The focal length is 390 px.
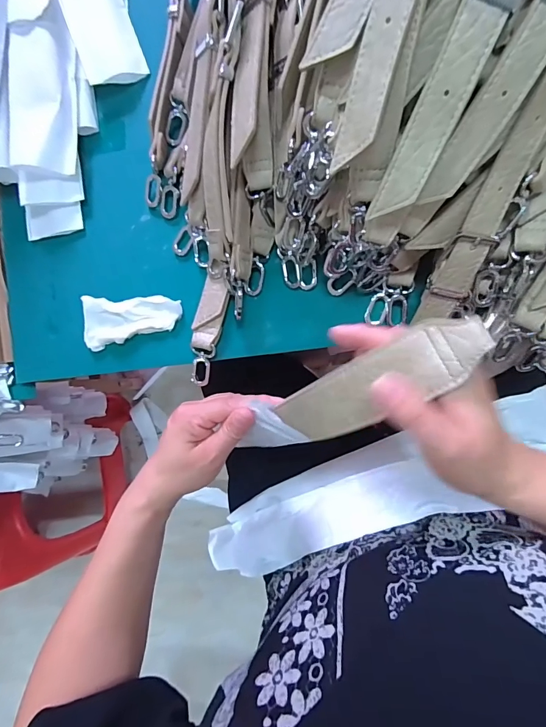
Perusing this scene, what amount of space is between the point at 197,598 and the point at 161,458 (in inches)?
37.05

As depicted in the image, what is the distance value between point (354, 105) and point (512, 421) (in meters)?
0.345

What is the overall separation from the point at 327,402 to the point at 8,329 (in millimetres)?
337

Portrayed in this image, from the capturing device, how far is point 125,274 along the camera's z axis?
0.386 meters

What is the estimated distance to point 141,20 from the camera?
39.2 cm

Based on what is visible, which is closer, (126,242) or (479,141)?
(479,141)

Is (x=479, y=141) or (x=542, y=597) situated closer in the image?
(x=542, y=597)

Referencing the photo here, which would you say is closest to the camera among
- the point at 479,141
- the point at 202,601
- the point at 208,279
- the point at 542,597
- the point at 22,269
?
the point at 542,597

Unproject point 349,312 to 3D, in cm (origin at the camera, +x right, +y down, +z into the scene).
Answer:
(6.7, -4.5, 34.7)

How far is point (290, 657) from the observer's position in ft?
0.715

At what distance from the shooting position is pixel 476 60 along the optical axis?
0.202 m

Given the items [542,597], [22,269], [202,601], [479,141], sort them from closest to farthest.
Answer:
[542,597] → [479,141] → [22,269] → [202,601]

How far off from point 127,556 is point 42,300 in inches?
10.00

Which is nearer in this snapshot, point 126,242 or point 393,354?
point 393,354

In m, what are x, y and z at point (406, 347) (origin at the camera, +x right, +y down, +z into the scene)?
(0.076, -0.009, 0.224)

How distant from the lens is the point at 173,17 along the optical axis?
0.353m

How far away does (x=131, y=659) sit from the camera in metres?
0.325

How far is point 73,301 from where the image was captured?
15.17 inches

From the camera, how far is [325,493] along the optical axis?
16.05 inches

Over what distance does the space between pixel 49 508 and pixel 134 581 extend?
3.685ft

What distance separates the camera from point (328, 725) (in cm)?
18.5

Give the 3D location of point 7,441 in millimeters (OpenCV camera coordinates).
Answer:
(-316, 93, 469)

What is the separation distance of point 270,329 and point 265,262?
0.061 m
